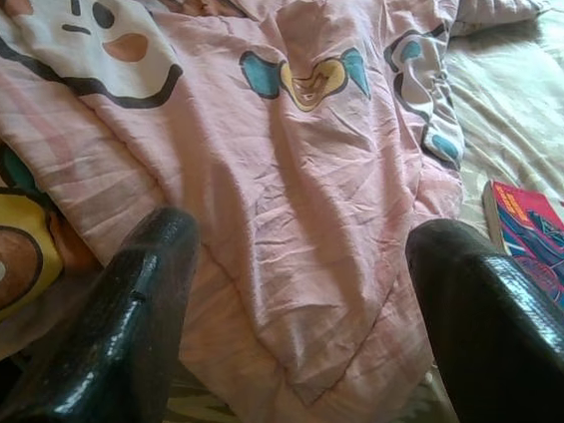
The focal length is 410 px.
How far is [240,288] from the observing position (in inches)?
10.08

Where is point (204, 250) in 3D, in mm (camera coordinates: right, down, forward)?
(-50, 25, 256)

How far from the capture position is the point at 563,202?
38.3 centimetres

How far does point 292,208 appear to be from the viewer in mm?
292

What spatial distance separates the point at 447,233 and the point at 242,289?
0.600 feet

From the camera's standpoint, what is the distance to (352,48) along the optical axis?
38.0 cm

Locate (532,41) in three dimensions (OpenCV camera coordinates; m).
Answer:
(0.432, -0.294, 0.698)

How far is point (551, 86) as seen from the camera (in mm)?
581

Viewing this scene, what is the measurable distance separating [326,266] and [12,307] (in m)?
0.186

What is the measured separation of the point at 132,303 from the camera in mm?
62

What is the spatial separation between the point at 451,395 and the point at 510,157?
16.51 inches

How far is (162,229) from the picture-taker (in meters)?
0.088

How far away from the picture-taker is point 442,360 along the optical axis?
0.280 feet

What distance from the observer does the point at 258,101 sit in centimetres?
33.3

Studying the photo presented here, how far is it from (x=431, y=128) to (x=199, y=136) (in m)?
0.246

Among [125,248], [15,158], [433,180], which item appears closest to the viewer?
[125,248]

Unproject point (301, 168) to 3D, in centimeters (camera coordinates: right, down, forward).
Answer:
(1.4, -3.3, 30.6)

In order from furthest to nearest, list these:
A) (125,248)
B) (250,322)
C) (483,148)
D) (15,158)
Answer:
(483,148) > (250,322) > (15,158) > (125,248)

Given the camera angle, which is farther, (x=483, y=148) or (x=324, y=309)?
(x=483, y=148)

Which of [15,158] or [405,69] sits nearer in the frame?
[15,158]

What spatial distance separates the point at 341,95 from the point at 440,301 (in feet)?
0.955

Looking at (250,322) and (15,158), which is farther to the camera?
(250,322)
